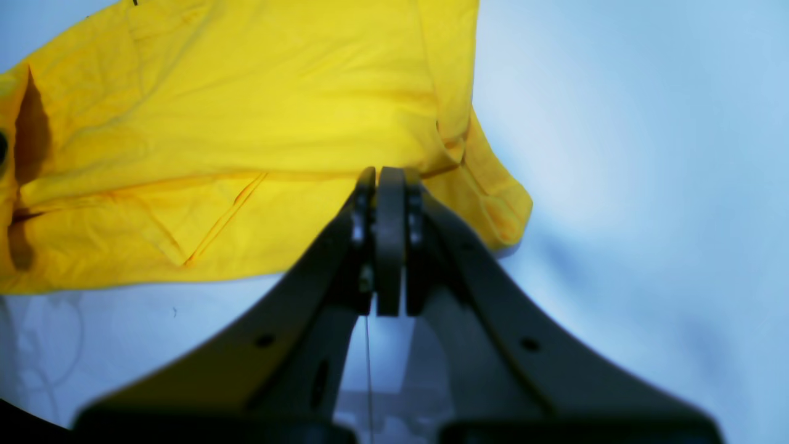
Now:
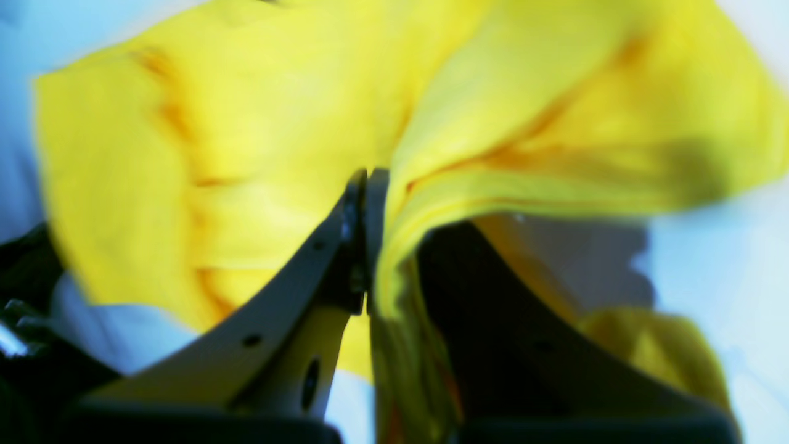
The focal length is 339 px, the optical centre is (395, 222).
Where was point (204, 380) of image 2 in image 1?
on the gripper
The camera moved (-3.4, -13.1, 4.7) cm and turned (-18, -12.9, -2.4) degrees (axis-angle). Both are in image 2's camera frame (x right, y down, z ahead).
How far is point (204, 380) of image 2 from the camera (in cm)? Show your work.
Same point in image 1: it moves with the camera, so can't triangulate
Depth ≈ 4.9 cm
